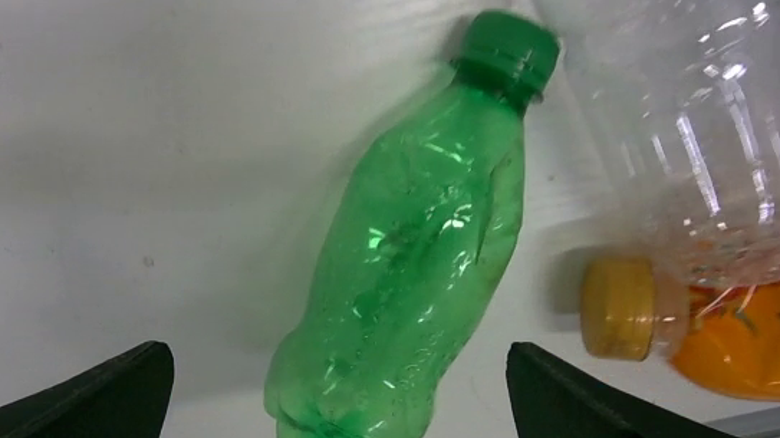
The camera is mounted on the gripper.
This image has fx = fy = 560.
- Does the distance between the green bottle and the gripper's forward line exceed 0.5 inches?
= Yes
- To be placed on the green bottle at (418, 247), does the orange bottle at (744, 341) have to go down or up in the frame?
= up
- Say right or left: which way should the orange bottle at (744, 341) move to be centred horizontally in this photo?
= left
